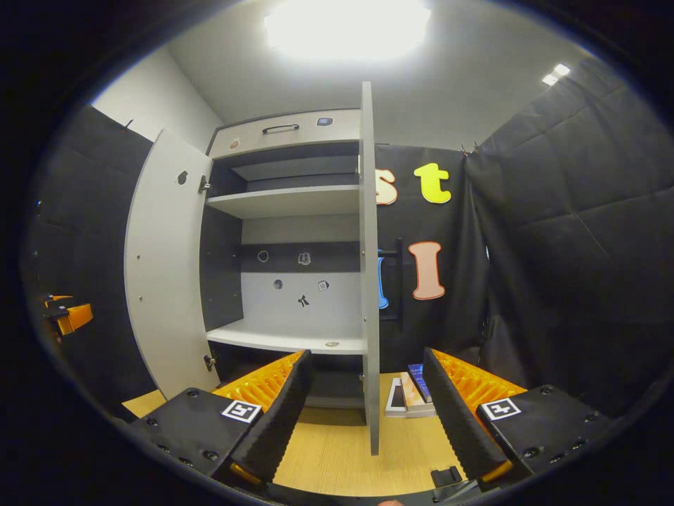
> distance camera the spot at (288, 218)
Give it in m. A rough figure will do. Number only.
0.36
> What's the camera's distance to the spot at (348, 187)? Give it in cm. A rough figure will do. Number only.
24
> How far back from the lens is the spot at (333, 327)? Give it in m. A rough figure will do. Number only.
0.34
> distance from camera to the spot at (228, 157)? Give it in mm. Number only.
271
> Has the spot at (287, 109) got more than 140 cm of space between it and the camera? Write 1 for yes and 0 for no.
0
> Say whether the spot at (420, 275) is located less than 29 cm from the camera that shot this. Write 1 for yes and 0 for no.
0
